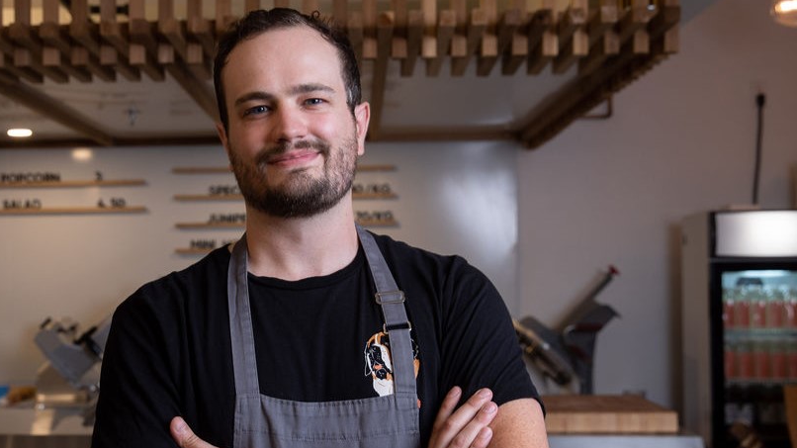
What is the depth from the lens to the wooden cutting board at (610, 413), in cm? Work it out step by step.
Opposite edges: (545, 414), (678, 414)
Real span across the view ~ 35.7 cm
Apparent span = 678 - 545 = 133 px
Focal length ~ 850 px
Depth = focal length * real span / apparent span = 850 * 35.7 / 133 = 228.2 cm
